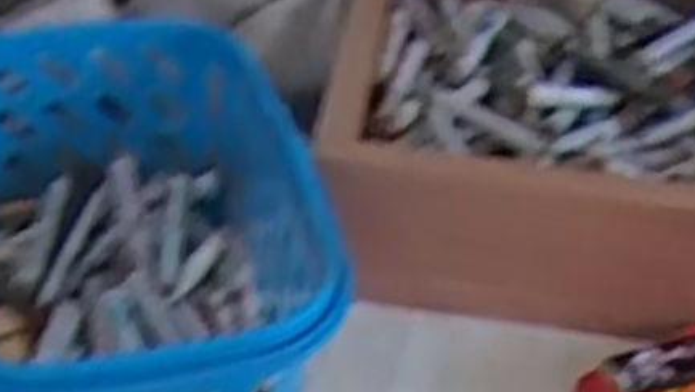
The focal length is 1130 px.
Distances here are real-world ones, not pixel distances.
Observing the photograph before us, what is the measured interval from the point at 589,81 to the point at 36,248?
12.97 inches

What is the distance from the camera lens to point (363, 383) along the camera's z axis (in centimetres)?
56.4

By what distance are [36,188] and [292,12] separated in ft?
0.620

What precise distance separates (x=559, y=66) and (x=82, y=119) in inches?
11.15

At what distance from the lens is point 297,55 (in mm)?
677

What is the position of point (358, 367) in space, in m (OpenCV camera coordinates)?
(0.006, 0.087, 0.572)

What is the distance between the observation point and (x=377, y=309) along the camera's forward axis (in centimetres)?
61.1

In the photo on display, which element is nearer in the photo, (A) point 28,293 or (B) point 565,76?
(A) point 28,293

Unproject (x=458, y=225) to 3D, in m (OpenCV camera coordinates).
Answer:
(0.057, 0.015, 0.574)

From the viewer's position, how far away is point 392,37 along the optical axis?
0.704 m

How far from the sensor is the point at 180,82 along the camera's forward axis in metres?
0.616

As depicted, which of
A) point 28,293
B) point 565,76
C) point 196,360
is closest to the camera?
point 196,360

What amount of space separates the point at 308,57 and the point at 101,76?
0.128 metres

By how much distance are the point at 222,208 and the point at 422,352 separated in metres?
0.137

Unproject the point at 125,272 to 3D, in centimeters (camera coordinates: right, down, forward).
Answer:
(-11.2, 3.9, 57.3)

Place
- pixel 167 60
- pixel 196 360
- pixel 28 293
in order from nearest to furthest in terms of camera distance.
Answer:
pixel 196 360, pixel 28 293, pixel 167 60

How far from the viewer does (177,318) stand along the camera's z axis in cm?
56.3

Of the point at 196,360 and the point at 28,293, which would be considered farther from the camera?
the point at 28,293

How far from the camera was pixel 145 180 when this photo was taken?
62.8 centimetres

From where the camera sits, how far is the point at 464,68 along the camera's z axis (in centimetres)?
67.1

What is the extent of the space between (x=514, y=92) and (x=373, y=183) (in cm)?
13.4

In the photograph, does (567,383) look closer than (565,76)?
Yes

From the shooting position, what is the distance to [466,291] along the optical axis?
601 millimetres
